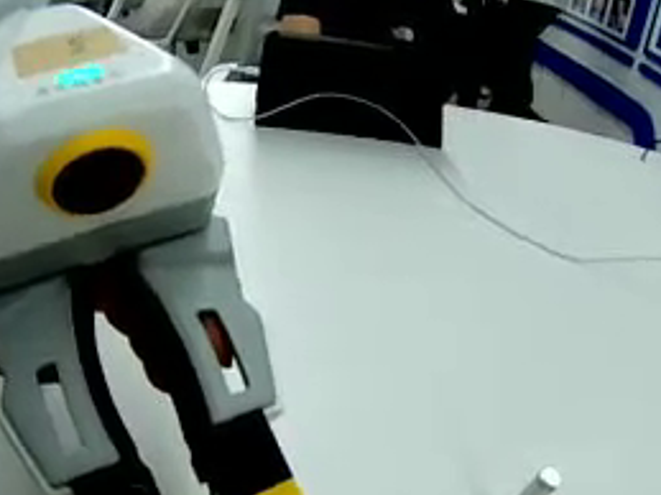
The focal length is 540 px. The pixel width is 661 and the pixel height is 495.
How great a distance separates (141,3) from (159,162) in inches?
99.05

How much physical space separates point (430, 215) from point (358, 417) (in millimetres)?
256

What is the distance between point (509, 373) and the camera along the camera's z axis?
1.148 feet

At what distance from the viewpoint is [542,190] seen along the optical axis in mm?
616

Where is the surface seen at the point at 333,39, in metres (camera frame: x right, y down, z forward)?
(0.008, -0.220, 0.541)

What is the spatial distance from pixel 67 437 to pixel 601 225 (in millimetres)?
600

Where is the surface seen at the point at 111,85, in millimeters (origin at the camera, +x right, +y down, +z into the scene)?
(-45, -36, 104)

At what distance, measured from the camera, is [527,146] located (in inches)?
28.79

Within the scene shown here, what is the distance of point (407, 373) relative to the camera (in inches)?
13.11

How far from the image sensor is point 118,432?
0.442ft

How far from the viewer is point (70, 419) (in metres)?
0.129

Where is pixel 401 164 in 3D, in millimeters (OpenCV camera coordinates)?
(80, -92, 590)

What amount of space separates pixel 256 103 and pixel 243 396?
0.510 metres

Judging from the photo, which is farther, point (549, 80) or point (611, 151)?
point (549, 80)

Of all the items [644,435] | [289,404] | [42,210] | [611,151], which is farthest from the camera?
[611,151]

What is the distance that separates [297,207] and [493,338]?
7.98 inches

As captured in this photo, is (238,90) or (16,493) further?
(238,90)

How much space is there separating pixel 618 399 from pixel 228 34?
197.5cm

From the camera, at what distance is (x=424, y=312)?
387 mm

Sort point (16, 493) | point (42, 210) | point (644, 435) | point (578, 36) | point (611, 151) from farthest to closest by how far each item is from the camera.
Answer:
point (578, 36)
point (611, 151)
point (644, 435)
point (16, 493)
point (42, 210)

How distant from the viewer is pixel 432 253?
1.480 feet

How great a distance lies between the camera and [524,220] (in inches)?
21.22

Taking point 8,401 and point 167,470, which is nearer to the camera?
point 8,401
